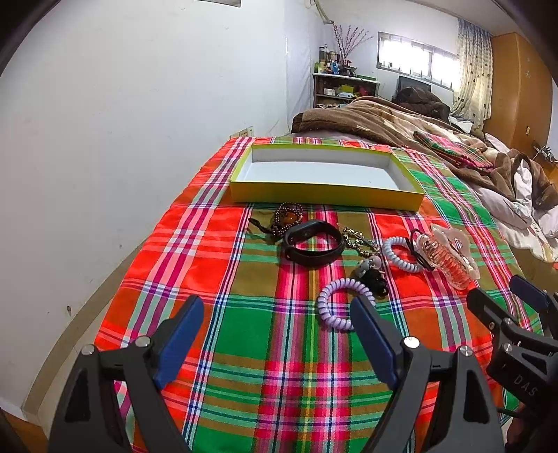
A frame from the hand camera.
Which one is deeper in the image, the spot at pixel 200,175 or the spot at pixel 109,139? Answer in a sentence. Comparing how far the spot at pixel 109,139 and the spot at pixel 200,175 are from the camera, the farther is the spot at pixel 109,139.
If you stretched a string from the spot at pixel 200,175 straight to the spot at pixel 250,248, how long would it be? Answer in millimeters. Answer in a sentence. The spot at pixel 200,175 and the spot at pixel 250,248 are 213 mm apart.
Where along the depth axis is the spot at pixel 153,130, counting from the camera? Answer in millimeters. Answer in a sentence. The z-distance from the camera to the spot at pixel 153,130 is 711 mm.
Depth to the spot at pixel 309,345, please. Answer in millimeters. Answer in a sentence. The depth at the spot at pixel 309,345 is 154 mm.
